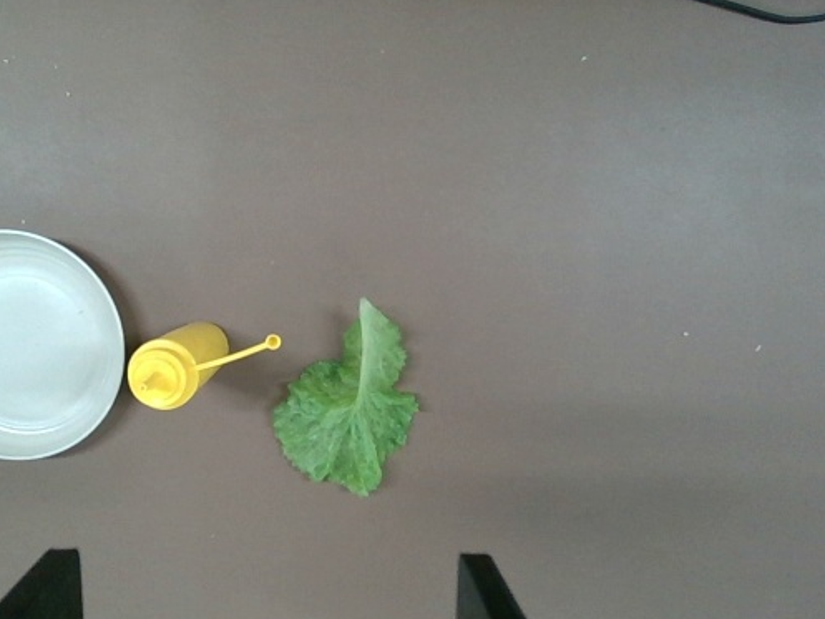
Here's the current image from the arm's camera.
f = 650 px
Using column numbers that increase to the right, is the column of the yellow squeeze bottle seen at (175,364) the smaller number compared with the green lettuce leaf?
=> yes
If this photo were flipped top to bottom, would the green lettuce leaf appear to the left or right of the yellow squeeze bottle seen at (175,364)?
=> right
